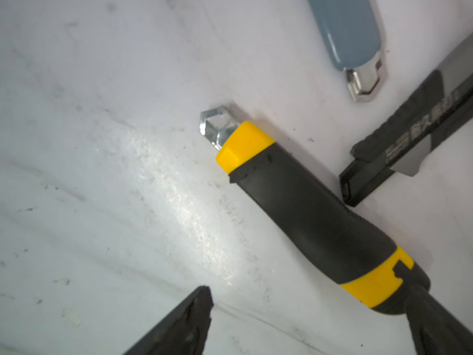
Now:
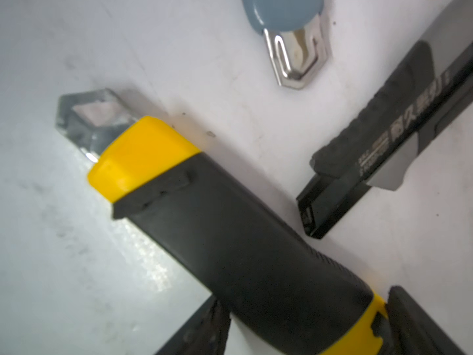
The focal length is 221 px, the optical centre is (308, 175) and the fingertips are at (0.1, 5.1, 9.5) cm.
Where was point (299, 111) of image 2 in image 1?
[368, 116]
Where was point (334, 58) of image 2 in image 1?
[390, 75]
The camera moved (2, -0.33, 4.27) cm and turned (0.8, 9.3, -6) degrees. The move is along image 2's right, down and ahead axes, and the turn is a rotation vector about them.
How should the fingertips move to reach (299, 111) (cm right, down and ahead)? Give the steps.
In image 1: (368, 116)
Lens distortion: small
With the camera's turn undone = (368, 116) rotated by (-0.8, -9.3, 6) degrees = (336, 126)
Parallax in x = 336 − 299 = 37 px
Pixels from centre = 336 − 308 = 28 px
Depth = (focal length × move right − pixels from centre × move ahead) / parallax = (221 × 2 − 28 × 4.27) / 37 = (442 − 119.56) / 37 = 322.44 / 37 = 8.7 cm
Right of the camera ≈ -0.4 cm
Down from the camera ≈ -2.3 cm
Offset = (right, down, depth) − fingertips = (-0.4, -2.3, 8.7) − (0.1, 5.1, 9.5) = (-0.5, -7.4, -0.8) cm
Is that point where the fingertips would close? no
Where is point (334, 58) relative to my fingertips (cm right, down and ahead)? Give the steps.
In image 1: (390, 75)
Lens distortion: small
With the camera's turn undone = (390, 75) rotated by (-0.8, -9.3, 6) degrees = (360, 90)
Parallax in y = 90 − 58 = 32 px
Pixels from centre = 90 − 175 = -85 px
Depth = (focal length × move down − pixels from centre × move ahead) / parallax = (221 × (-0.33) − (-85) × 4.27) / 32 = (-72.93 − (-362.95)) / 32 = 290.02 / 32 = 9.1 cm
Right of the camera ≈ 1.1 cm
Down from the camera ≈ -4.5 cm
Offset = (right, down, depth) − fingertips = (1.1, -4.5, 9.1) − (0.1, 5.1, 9.5) = (1.0, -9.6, -0.4) cm
Is that point where the fingertips would close? no
